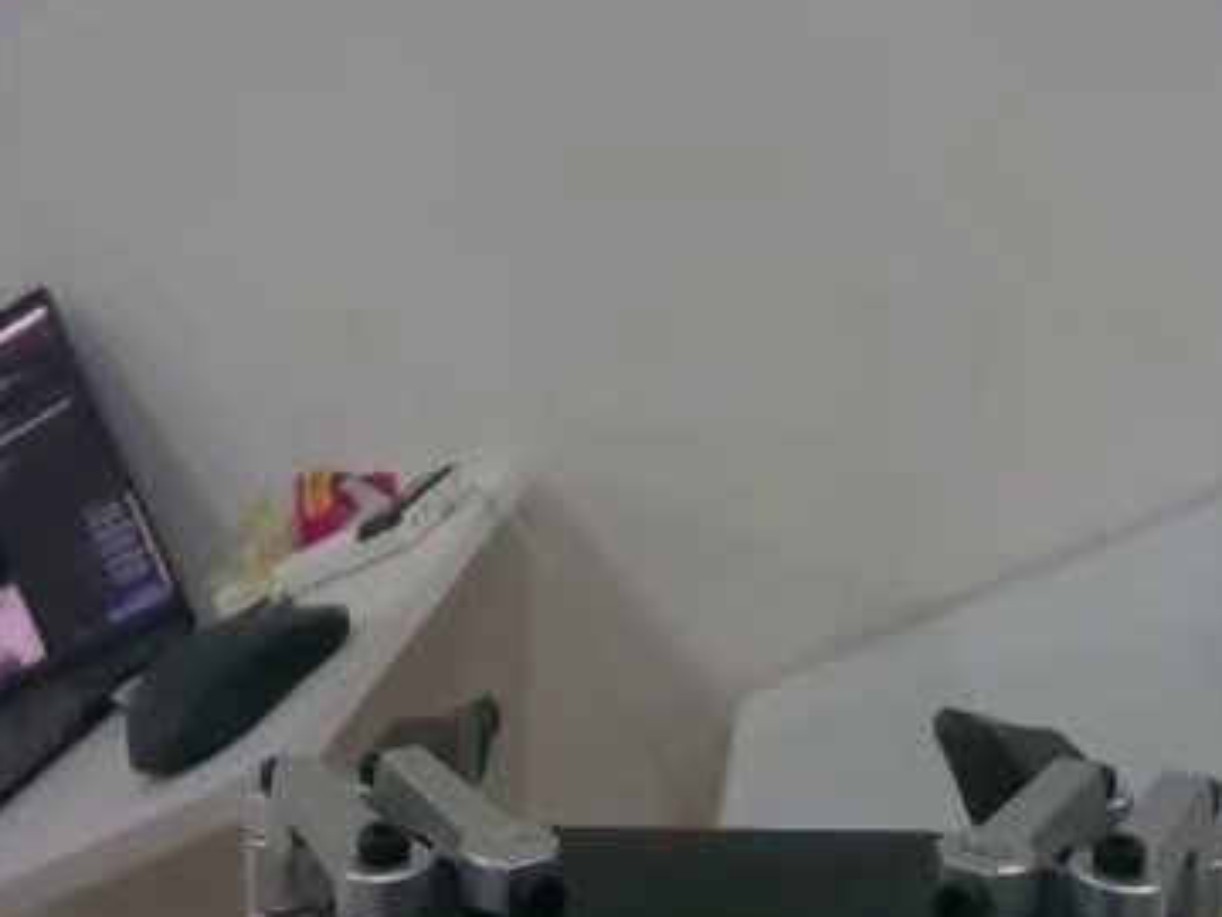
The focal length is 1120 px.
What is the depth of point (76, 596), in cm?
76.1
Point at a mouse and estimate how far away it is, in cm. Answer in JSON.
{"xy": [222, 677], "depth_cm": 46.4}
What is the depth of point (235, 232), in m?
0.71
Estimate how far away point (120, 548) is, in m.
0.75
